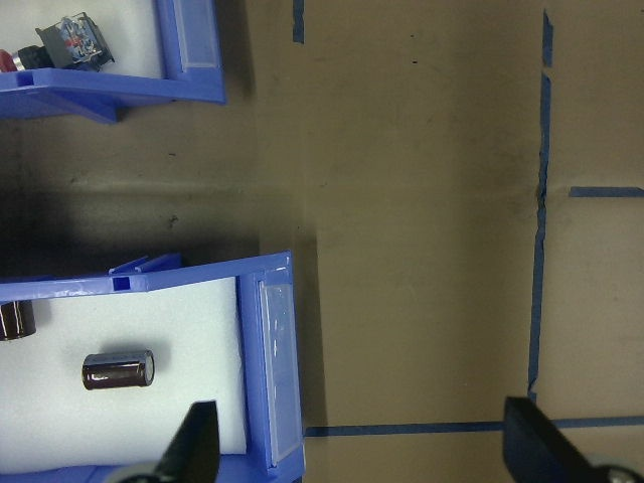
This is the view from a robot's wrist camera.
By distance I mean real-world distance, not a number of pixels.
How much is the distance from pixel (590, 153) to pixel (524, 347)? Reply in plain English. Around 20.3 centimeters.
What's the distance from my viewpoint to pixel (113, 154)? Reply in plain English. Close to 42.5 centimeters.
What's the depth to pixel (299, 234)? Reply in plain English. About 44.4 centimeters.
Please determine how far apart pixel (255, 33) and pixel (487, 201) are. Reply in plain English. About 27.0 centimeters, straight-line.
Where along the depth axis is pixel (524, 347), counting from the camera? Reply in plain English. It's 47.1 centimeters away.
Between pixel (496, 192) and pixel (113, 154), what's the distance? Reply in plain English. About 36.4 centimeters.
